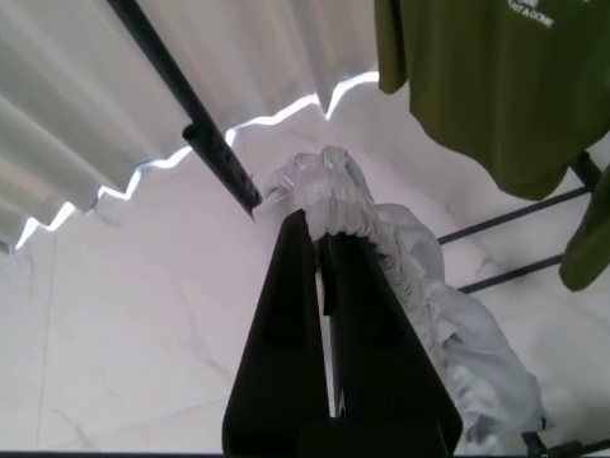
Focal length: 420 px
**Question:** Please determine how far apart point 155,158 and point 89,437 are. Answer in metres. A rough figure will do. Digits only.
**Answer:** 0.9

**Question:** Please report how much more distance separates the camera from point 43,405 than from point 547,46. Answer in metres. A rough figure will do. Digits only.
**Answer:** 0.8

**Question:** In three-dimensional space, how far apart are point 148,405 and point 181,180 (metres)? A rough figure will do. Digits only.
**Answer:** 0.7

**Question:** Would point 181,180 be farther from the viewpoint than point 148,405?
**Answer:** yes

**Question:** Point 155,158 — depth (metres)? A rough figure will do. Digits only.
**Answer:** 1.4

**Question:** is the camera less than 2 m away from point 89,437
**Answer:** yes

**Question:** How far is point 43,405 located from point 285,145 (metres)? A rough figure will do. Digits only.
**Answer:** 1.1

